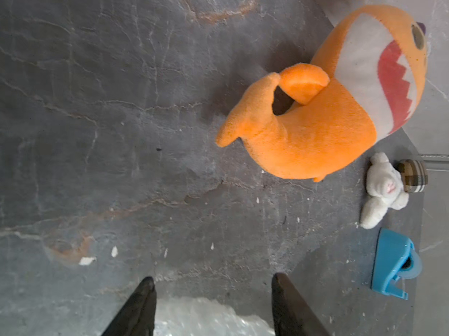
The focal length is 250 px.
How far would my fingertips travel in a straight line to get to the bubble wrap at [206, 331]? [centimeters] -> 10.9cm.
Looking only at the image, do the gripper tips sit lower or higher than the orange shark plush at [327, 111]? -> Lower.
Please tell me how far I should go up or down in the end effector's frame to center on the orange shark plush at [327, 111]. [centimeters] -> 3.3cm up.
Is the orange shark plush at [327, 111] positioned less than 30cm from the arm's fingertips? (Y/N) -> Y.
